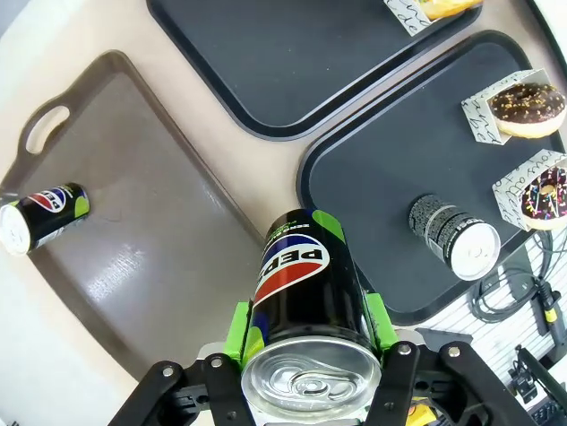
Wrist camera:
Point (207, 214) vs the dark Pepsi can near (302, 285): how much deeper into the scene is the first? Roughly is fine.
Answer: Around 234 mm.
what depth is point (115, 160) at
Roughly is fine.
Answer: Around 334 mm.
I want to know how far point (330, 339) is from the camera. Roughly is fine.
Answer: Around 93 mm.
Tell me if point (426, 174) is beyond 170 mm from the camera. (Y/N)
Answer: Y.
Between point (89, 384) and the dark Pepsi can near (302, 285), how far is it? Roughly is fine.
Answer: Around 537 mm.
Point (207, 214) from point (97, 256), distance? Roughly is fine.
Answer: Around 164 mm.
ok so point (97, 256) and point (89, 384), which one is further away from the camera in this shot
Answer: Point (89, 384).
